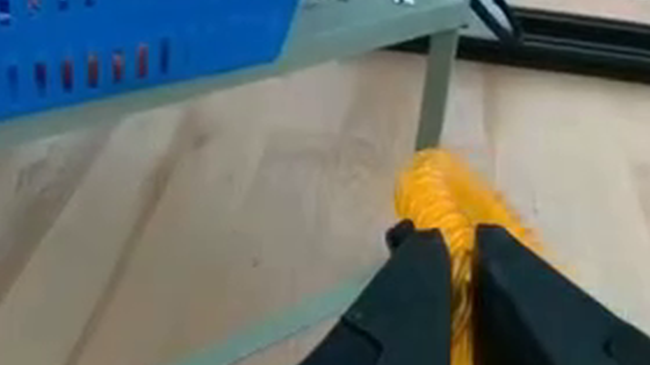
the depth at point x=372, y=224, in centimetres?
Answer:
41.9 centimetres
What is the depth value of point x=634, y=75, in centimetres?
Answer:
56.9 centimetres
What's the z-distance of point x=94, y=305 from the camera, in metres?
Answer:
0.360 metres
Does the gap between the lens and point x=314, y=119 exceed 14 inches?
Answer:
yes
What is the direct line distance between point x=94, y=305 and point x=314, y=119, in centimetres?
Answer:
19.7 centimetres
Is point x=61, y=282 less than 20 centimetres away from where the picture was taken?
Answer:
no
